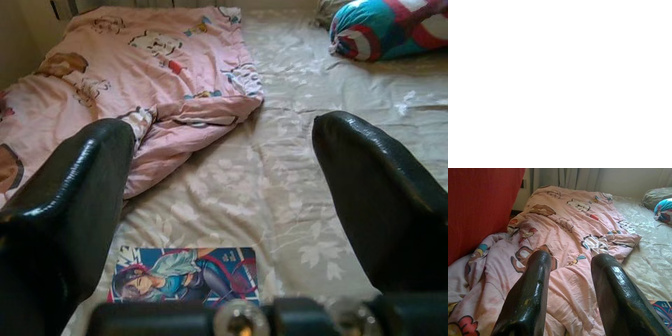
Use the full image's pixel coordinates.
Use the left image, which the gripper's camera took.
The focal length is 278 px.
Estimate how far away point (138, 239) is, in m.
0.327
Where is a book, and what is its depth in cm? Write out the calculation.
Location: (186, 274)
Opposite edges: (113, 275), (257, 277)
Size in the image = sqrt((257 - 113)**2 + (277 - 275)**2) = 144 px
Actual size ~ 15.2 cm
Distance from the camera = focal length * actual size / size in the image = 278 * 15.2 / 144 = 29.3 cm
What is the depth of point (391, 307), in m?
0.044
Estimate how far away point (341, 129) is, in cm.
8.1
